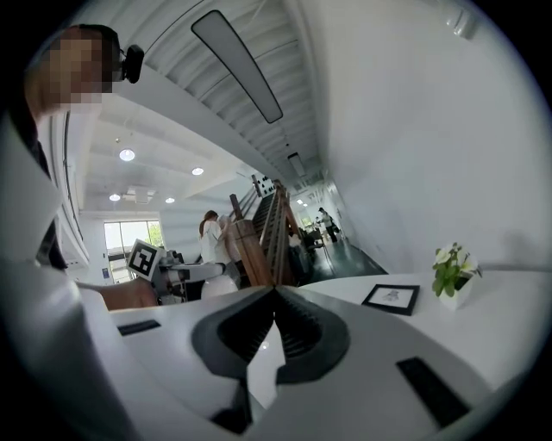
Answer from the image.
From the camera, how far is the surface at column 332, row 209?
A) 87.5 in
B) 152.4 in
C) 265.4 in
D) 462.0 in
B) 152.4 in
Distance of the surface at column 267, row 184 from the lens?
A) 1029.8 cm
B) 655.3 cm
B) 655.3 cm
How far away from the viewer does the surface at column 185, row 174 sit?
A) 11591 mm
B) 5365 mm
B) 5365 mm
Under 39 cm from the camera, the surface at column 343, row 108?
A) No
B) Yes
A) No
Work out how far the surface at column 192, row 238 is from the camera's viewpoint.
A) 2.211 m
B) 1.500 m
A) 2.211 m
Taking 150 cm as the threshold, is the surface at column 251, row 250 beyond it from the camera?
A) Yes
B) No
B) No
